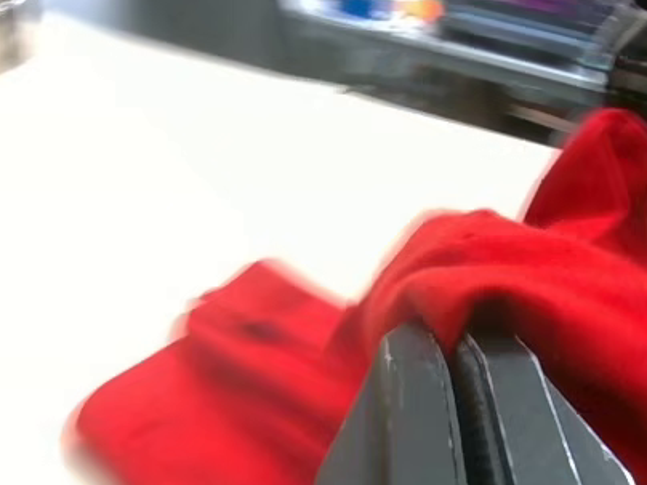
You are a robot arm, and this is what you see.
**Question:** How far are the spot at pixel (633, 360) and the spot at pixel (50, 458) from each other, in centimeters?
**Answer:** Roughly 20.3 centimeters

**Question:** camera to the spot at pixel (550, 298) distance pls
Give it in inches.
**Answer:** Roughly 3.2 inches

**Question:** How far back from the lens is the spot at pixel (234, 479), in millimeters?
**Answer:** Roughly 218 millimeters

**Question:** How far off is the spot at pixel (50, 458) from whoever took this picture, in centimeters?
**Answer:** Roughly 22.0 centimeters

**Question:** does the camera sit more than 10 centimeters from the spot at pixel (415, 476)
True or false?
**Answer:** False

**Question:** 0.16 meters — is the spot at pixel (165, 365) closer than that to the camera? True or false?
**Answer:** False

